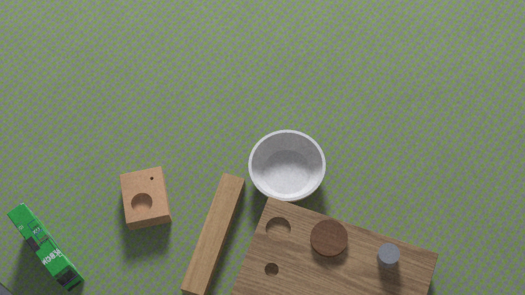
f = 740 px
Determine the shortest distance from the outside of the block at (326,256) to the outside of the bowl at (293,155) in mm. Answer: 9mm
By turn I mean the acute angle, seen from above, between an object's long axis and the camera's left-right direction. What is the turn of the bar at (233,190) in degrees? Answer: 72 degrees
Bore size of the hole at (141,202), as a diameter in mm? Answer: 26mm
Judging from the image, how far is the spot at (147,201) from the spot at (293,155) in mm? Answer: 190mm
